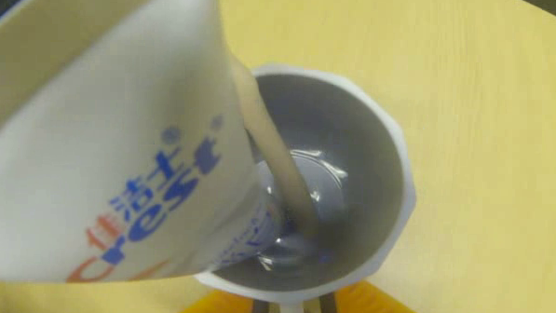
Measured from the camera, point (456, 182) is 0.19 m away.
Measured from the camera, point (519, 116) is 0.21 m away.
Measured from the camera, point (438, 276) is 0.17 m away.
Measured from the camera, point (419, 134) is 0.21 m away.
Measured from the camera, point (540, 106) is 0.21 m away.
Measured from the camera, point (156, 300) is 0.18 m away.
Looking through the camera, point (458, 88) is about 0.22 m away.
